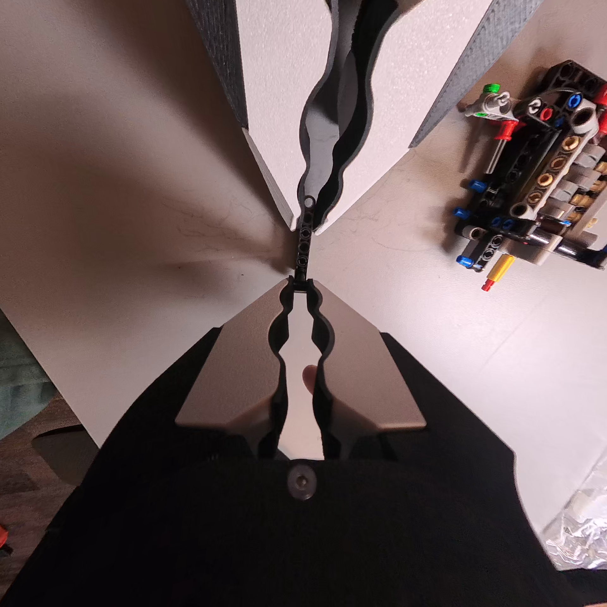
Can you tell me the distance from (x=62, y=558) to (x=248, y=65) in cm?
11.9

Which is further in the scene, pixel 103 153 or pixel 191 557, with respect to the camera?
pixel 103 153

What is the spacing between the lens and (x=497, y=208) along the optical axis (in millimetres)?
148

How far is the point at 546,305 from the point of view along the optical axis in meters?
0.192

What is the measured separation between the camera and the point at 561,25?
125 millimetres

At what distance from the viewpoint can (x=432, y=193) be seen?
0.506 feet

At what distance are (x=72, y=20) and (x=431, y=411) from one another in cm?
21.3

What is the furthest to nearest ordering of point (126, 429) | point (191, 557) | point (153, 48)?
1. point (153, 48)
2. point (126, 429)
3. point (191, 557)

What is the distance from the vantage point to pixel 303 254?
0.150 m

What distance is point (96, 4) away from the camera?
113 millimetres

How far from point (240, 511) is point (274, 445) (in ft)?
0.680

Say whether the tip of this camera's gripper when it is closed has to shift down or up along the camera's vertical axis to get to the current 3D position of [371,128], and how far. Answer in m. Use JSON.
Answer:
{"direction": "up", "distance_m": 0.047}

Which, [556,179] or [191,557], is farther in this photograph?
[556,179]

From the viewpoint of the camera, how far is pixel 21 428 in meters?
1.189

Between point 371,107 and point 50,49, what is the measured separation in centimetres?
15.3

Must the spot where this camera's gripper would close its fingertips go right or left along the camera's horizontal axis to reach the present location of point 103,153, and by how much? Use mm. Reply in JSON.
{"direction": "left", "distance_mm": 107}

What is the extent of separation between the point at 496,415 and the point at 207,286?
0.280m

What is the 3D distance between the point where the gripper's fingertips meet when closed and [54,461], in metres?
0.419

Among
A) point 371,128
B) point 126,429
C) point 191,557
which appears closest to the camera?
point 191,557

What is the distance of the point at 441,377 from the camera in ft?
0.708

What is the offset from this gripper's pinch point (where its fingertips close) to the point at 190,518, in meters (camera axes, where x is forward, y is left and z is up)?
(-0.108, 0.020, -0.052)

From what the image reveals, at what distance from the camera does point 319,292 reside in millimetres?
118

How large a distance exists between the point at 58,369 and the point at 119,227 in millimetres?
125

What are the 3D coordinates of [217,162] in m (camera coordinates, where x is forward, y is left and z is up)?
(0.141, 0.048, 0.078)

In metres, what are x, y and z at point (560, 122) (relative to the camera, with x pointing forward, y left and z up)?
(0.120, -0.121, 0.085)

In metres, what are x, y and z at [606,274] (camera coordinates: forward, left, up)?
(0.184, -0.219, 0.021)

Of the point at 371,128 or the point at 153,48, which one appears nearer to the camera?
the point at 371,128
